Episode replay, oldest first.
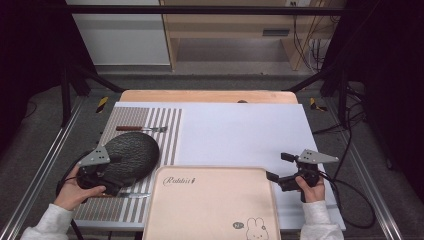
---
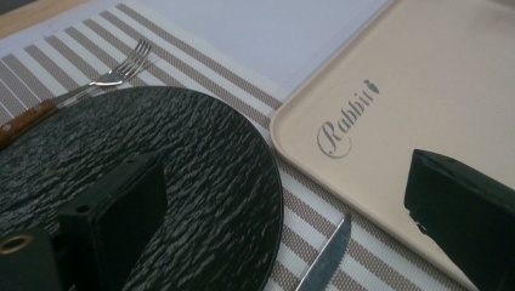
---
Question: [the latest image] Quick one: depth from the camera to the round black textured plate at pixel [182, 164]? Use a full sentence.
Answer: The z-distance from the camera to the round black textured plate at pixel [182, 164] is 20.3 centimetres.

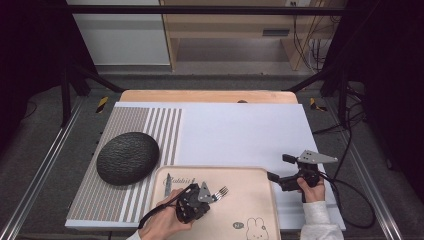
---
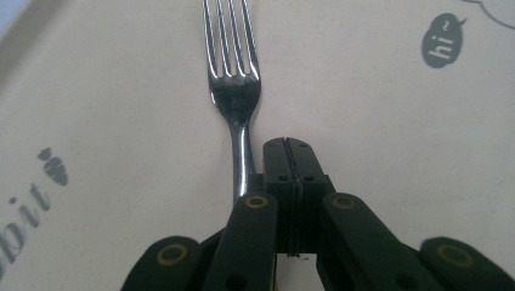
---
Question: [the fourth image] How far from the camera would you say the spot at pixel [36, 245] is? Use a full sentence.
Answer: The estimated depth of the spot at pixel [36, 245] from the camera is 11.2 centimetres.

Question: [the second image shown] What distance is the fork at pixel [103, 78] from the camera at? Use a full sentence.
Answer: Relative to the camera, the fork at pixel [103, 78] sits at a depth of 26.5 centimetres.

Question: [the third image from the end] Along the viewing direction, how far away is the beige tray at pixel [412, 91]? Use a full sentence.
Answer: The scene depth at the beige tray at pixel [412, 91] is 26.0 centimetres.

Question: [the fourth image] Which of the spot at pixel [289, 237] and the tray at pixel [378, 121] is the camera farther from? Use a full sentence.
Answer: Measured from the camera, the farther of the spot at pixel [289, 237] and the tray at pixel [378, 121] is the tray at pixel [378, 121].

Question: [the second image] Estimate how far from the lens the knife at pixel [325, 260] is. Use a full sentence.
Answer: By my estimate, the knife at pixel [325, 260] is 17.6 centimetres from the camera.

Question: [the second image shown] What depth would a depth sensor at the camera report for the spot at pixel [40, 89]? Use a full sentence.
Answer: Relative to the camera, the spot at pixel [40, 89] sits at a depth of 25.6 centimetres.

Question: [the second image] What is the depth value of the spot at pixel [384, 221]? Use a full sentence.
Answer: The spot at pixel [384, 221] has a depth from the camera of 18.3 centimetres.

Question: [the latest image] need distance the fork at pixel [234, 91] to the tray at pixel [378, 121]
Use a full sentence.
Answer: Measured in 3D, the distance from the fork at pixel [234, 91] to the tray at pixel [378, 121] is 6.8 centimetres.

